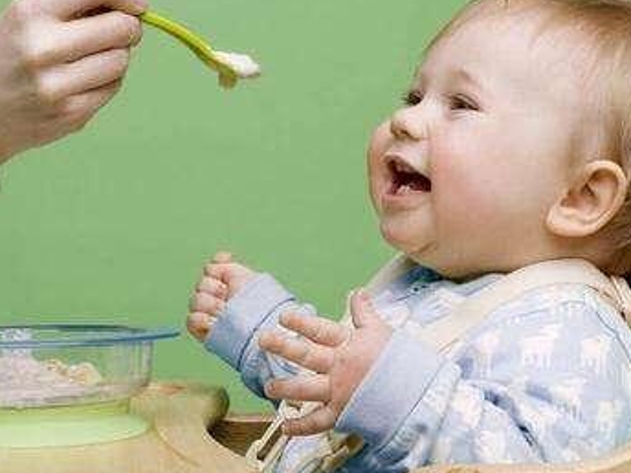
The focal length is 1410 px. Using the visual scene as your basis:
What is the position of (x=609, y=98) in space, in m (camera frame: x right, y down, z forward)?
(0.19, -0.09, 0.93)

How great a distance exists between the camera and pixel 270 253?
1.53 metres

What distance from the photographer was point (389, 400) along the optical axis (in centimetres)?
78

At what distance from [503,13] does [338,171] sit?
571mm

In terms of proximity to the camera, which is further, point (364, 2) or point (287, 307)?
point (364, 2)

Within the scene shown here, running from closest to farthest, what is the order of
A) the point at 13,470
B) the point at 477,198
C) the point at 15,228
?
the point at 13,470, the point at 477,198, the point at 15,228

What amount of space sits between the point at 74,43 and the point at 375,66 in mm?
734

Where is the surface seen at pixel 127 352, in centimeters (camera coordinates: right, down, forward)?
(-11, 7, 85)

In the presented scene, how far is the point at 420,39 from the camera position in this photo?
5.02ft

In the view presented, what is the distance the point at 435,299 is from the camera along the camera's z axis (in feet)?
3.14

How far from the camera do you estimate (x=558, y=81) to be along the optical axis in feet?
3.05

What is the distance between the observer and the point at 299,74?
1513 millimetres

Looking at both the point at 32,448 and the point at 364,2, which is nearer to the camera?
the point at 32,448

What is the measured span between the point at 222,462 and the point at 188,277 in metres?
0.79

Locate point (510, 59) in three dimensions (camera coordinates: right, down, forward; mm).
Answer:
(129, -117, 942)

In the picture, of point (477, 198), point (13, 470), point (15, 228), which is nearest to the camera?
point (13, 470)

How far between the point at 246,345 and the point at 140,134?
1.79 ft

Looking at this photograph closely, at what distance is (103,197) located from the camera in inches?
59.1

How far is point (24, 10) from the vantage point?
808mm

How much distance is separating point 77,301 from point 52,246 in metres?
0.06

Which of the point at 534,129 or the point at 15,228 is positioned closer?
the point at 534,129

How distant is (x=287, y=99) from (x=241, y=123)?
0.06 meters

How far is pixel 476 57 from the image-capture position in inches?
37.6
